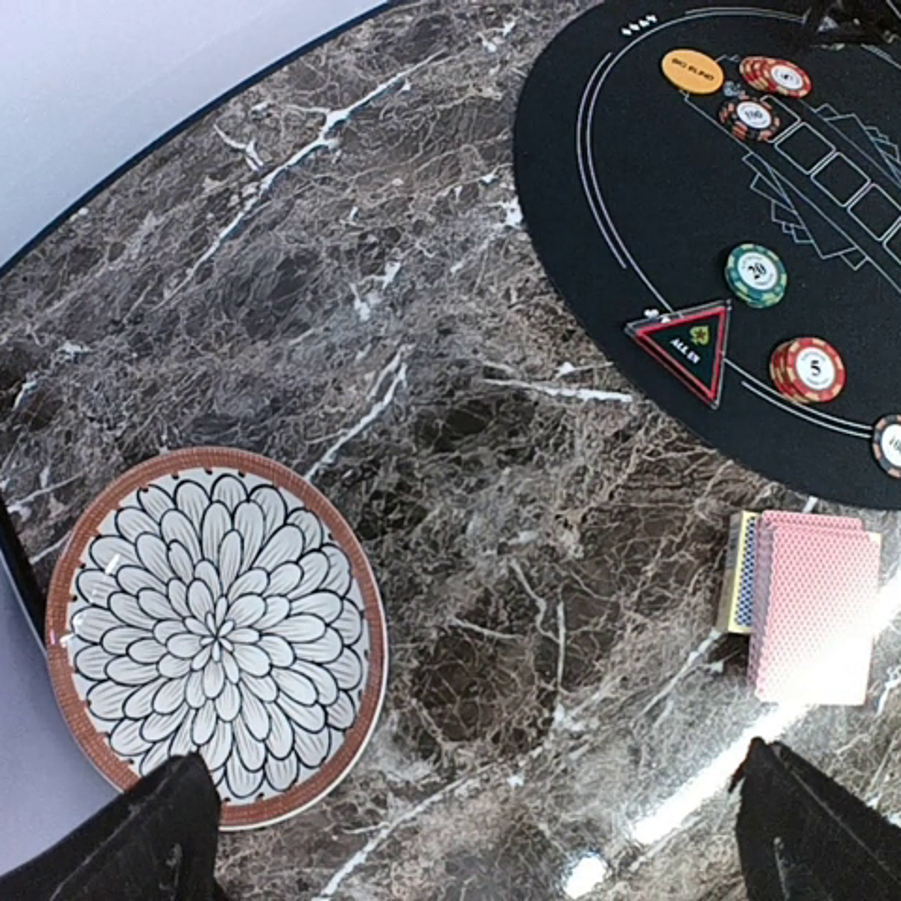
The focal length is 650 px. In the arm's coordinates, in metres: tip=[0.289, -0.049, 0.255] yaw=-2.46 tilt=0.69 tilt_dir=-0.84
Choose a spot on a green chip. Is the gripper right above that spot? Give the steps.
Green chip: pixel (755, 273)
Spot straight below the gripper: (494, 679)
Offset right in the image ≈ 0.171 m
Offset up in the image ≈ 0.228 m
Image right, in the arm's axes = (cos(yaw), sin(yaw)) = (cos(-2.46), sin(-2.46)) = (-0.777, -0.630)
Image up, in the arm's axes = (-sin(yaw), cos(yaw)) = (0.630, -0.777)
Move = offset right · image right + offset up · image up = 0.171 · (-0.777, -0.630) + 0.228 · (0.630, -0.777) = (0.011, -0.285) m
Target = tip + move = (0.289, -0.049) + (0.011, -0.285) = (0.300, -0.334) m
Distance to move = √(0.011² + (-0.285)²) = 0.285 m
Lined up (within 0.02 m)? 0.285 ≥ 0.02, so no
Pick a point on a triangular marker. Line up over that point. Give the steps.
Triangular marker: pixel (686, 338)
Spot straight below the gripper: (494, 679)
Offset right in the image ≈ 0.120 m
Offset up in the image ≈ 0.187 m
Image right, in the arm's axes = (cos(yaw), sin(yaw)) = (cos(-2.46), sin(-2.46)) = (-0.777, -0.630)
Image up, in the arm's axes = (-sin(yaw), cos(yaw)) = (0.630, -0.777)
Move = offset right · image right + offset up · image up = 0.120 · (-0.777, -0.630) + 0.187 · (0.630, -0.777) = (0.025, -0.221) m
Target = tip + move = (0.289, -0.049) + (0.025, -0.221) = (0.314, -0.270) m
Distance to move = √(0.025² + (-0.221)²) = 0.222 m
Already lined up (within 0.02 m)? 0.222 ≥ 0.02, so no
